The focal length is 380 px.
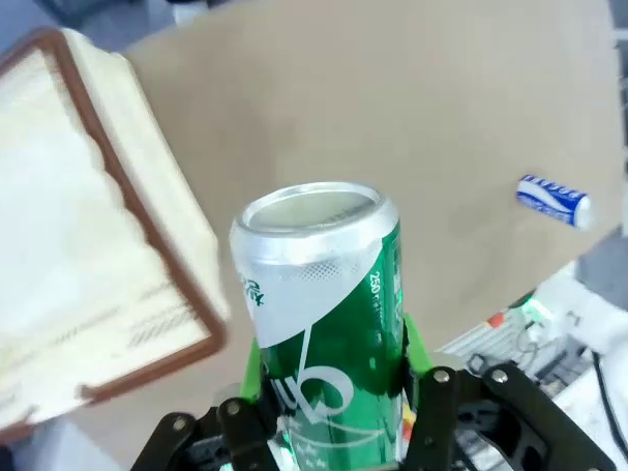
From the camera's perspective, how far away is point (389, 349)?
0.361ft

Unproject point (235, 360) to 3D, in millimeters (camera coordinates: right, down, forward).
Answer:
(-113, 180, 511)

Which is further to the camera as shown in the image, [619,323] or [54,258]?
[619,323]

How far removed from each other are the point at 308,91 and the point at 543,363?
1.09 meters

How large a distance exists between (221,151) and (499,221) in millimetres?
430

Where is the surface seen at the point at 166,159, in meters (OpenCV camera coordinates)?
(-0.161, -0.083, 0.382)

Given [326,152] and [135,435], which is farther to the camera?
[135,435]

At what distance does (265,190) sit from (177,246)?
0.21m

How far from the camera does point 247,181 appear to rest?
42.8 centimetres

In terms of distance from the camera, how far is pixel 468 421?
95 millimetres

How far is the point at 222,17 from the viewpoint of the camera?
351mm

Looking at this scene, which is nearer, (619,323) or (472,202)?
(472,202)

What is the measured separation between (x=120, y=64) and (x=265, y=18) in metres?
0.16

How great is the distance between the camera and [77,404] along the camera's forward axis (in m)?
0.25

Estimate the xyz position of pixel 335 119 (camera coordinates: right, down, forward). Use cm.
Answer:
(2.6, -13.7, 42.8)

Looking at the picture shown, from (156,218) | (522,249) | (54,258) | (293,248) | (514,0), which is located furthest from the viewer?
(522,249)

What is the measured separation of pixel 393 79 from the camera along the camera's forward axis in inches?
16.77

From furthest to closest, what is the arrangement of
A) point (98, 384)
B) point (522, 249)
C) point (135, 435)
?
point (522, 249)
point (135, 435)
point (98, 384)

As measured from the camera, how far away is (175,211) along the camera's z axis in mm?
317

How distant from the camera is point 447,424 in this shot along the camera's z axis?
80 millimetres

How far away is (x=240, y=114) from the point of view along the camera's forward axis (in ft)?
1.30

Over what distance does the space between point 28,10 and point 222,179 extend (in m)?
1.11

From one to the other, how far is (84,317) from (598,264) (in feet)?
8.85
